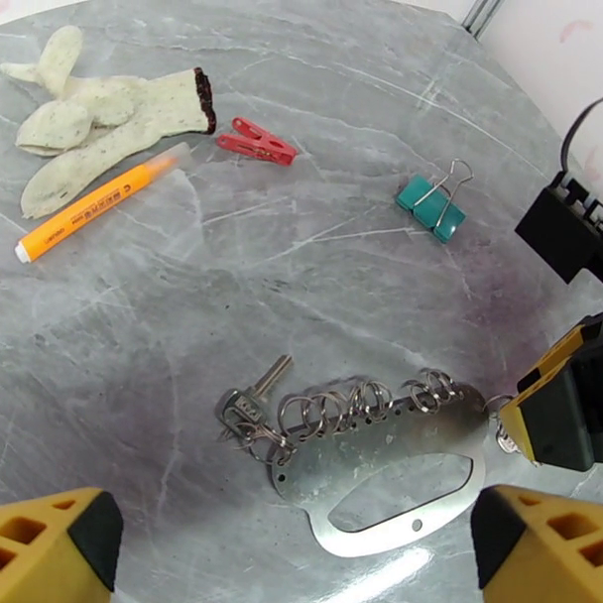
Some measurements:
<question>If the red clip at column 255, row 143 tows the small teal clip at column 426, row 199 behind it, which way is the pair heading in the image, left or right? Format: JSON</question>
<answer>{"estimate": "left"}</answer>
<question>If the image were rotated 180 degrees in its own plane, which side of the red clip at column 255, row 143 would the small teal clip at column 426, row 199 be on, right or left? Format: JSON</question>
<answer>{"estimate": "left"}</answer>
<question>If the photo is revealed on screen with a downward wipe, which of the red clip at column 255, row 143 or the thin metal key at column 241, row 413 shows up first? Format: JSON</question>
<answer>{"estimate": "the red clip"}</answer>
